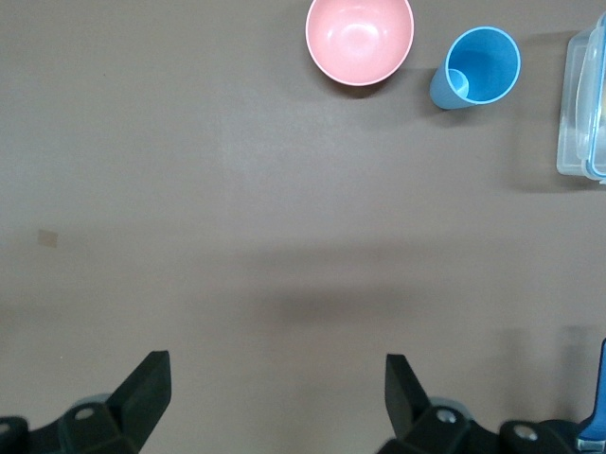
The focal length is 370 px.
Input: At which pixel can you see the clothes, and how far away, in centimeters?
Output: The camera can't see the clothes from here.
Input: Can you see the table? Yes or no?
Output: yes
